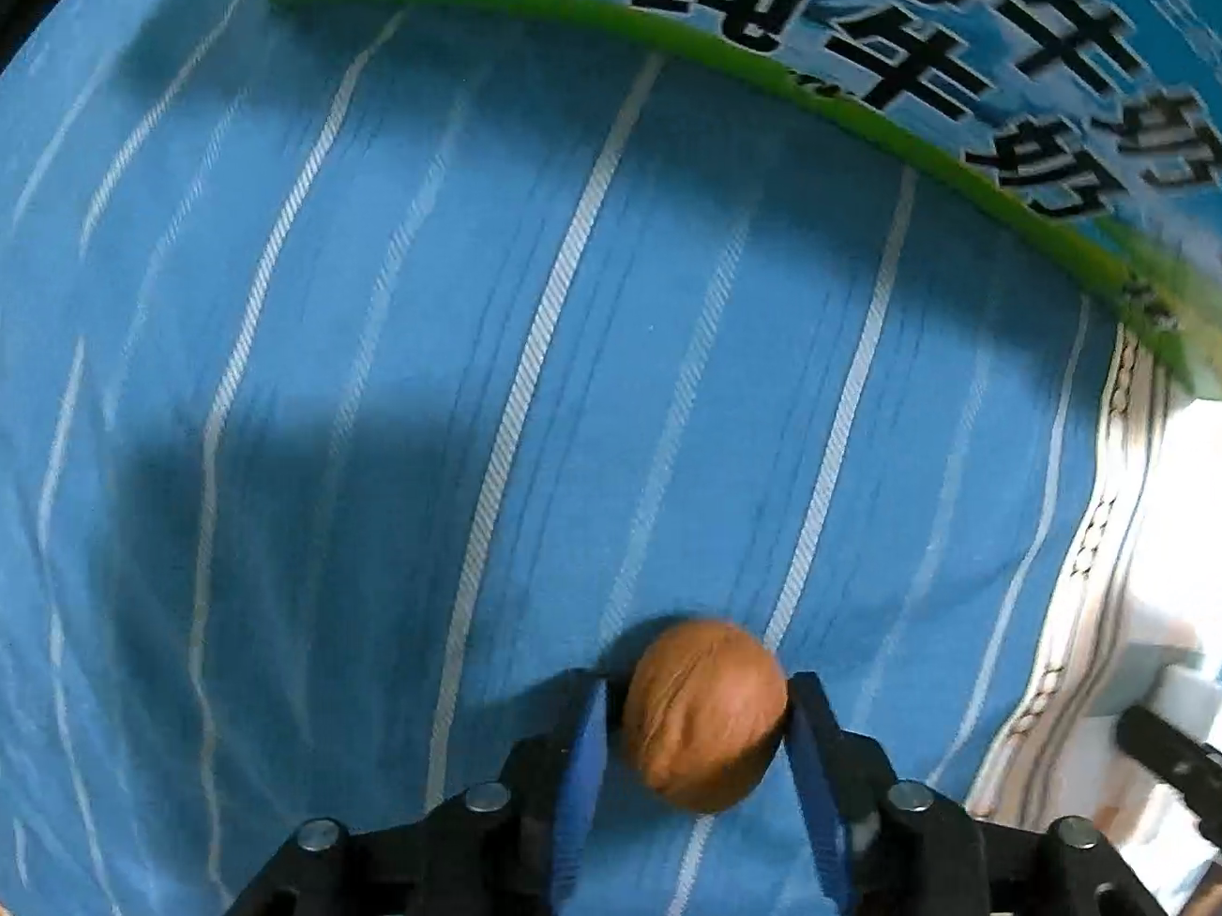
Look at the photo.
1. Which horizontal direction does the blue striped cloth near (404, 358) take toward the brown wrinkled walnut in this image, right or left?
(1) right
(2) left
(1)
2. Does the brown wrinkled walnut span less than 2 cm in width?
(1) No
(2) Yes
(1)
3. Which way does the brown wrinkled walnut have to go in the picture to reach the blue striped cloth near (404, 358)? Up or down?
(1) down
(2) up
(2)
